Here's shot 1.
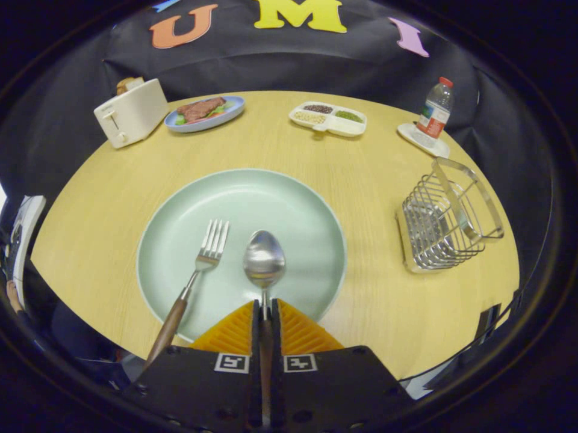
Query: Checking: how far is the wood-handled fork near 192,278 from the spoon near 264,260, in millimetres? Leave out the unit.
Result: 71
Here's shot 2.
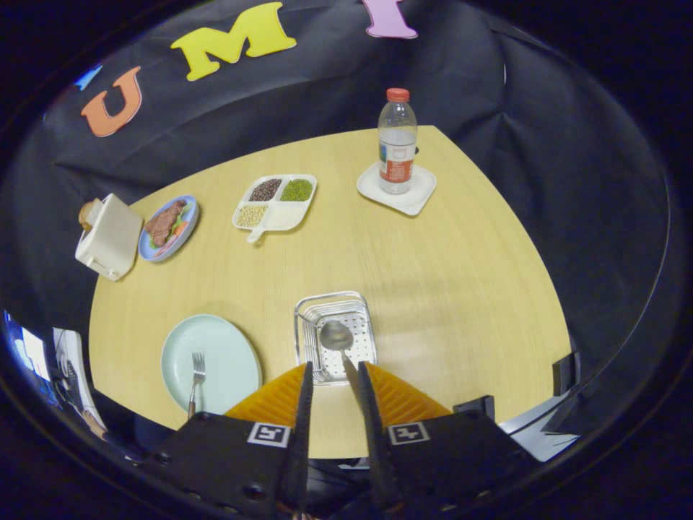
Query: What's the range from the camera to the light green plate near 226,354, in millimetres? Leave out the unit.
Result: 288
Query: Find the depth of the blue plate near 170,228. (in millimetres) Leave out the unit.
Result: 441
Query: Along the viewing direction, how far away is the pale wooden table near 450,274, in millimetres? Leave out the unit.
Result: 313
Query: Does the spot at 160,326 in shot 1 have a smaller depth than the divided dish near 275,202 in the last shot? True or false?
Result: True.
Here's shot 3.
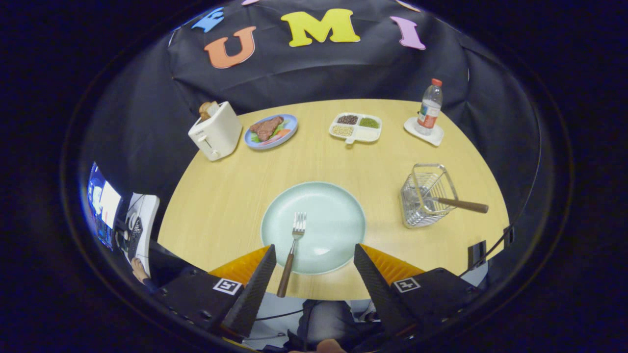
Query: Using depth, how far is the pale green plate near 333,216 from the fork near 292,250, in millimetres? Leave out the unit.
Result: 110
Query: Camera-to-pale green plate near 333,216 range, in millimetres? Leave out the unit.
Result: 303
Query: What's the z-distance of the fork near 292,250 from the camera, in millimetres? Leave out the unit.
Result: 259
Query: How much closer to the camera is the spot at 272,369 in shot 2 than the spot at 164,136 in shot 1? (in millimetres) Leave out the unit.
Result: 74
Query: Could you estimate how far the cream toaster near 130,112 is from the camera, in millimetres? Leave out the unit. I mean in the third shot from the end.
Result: 253
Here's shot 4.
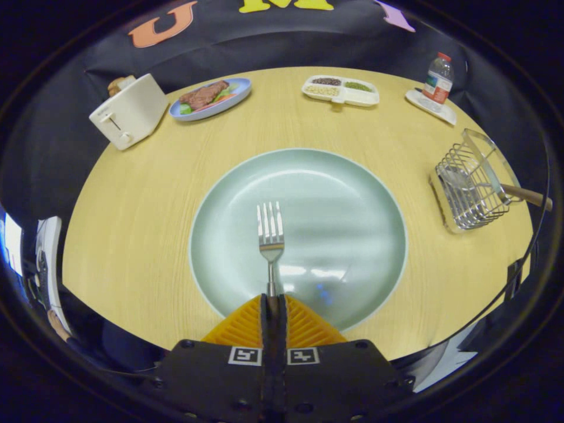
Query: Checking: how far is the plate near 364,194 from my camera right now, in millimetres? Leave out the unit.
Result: 187
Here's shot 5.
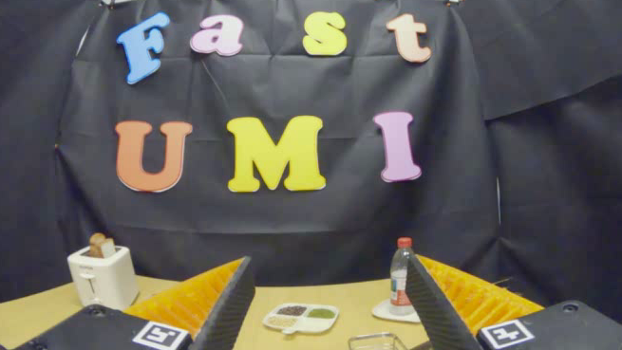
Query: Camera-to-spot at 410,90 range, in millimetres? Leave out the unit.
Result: 1160
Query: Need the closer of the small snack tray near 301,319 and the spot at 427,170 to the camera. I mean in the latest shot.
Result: small snack tray near 301,319
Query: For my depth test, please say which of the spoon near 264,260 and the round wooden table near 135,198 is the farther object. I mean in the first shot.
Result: round wooden table
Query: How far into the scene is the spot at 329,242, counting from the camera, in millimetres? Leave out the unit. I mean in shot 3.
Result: 270
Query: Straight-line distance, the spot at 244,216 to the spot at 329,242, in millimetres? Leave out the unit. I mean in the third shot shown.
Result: 213
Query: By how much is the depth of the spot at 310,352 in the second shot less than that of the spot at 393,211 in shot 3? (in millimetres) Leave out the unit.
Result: 53
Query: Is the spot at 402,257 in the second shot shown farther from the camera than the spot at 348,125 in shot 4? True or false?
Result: True.
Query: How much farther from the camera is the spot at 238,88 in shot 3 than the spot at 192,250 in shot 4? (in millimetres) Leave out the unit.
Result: 502
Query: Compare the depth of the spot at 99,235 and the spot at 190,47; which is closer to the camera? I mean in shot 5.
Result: spot at 99,235
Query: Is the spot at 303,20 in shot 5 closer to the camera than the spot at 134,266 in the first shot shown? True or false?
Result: False.
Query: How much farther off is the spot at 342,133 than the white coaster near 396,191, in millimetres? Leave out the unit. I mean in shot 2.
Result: 177
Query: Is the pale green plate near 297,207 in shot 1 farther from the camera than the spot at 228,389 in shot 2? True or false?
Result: False.
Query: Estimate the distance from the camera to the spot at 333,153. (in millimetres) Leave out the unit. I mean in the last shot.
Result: 1135
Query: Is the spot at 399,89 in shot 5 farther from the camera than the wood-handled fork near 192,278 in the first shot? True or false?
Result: True.
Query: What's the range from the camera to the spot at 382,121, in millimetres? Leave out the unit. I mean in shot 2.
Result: 282
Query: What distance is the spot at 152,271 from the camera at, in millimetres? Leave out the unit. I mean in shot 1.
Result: 154
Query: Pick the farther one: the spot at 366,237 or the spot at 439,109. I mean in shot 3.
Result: spot at 439,109
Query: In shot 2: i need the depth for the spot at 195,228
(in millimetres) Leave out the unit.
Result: 456
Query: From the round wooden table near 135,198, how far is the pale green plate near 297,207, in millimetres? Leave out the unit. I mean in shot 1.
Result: 255
